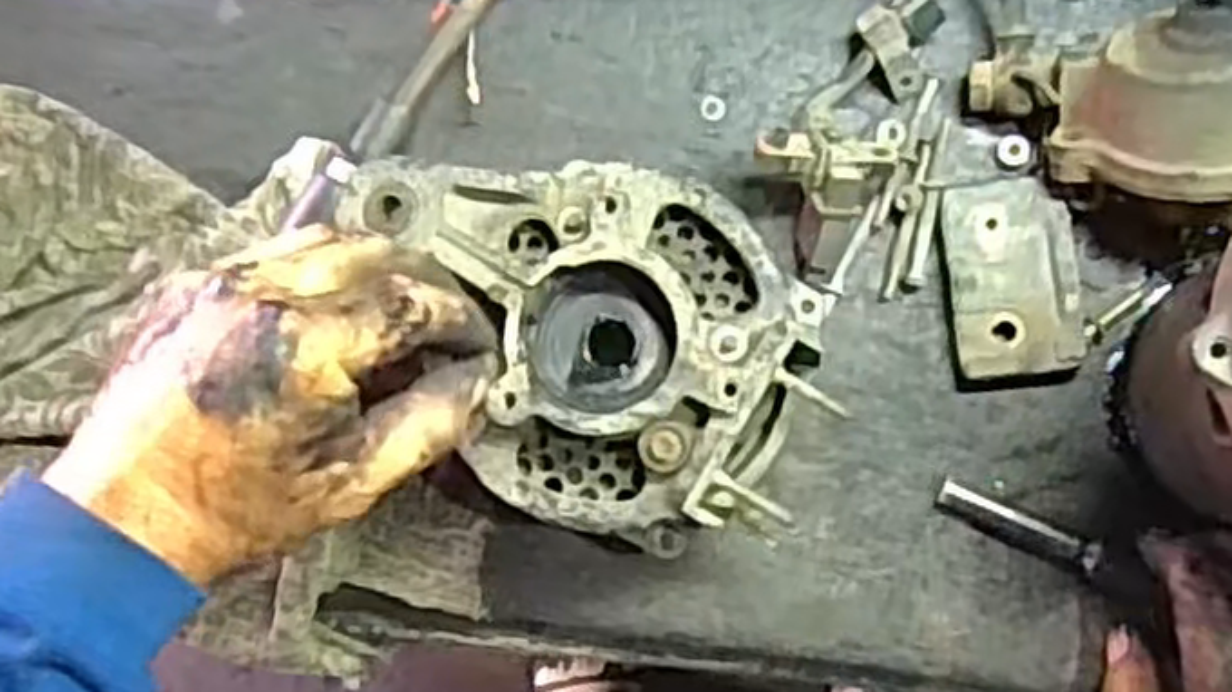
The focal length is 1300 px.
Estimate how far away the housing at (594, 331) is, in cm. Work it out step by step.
Endpoints: (357, 167), (789, 520)
Real span ≈ 19.9 cm
Apparent span = √((789 − 357)² + (520 − 167)²) = 558 px
Depth = focal length × real span / apparent span = 1300 × 19.9 / 558 = 46.4 cm
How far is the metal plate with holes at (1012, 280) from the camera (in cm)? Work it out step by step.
Endpoints: (1003, 179), (1027, 379)
Real span ≈ 8.0 cm
Apparent span = √((1027 − 1003)² + (379 − 179)²) = 201 px
Depth = focal length × real span / apparent span = 1300 × 8.0 / 201 = 51.7 cm
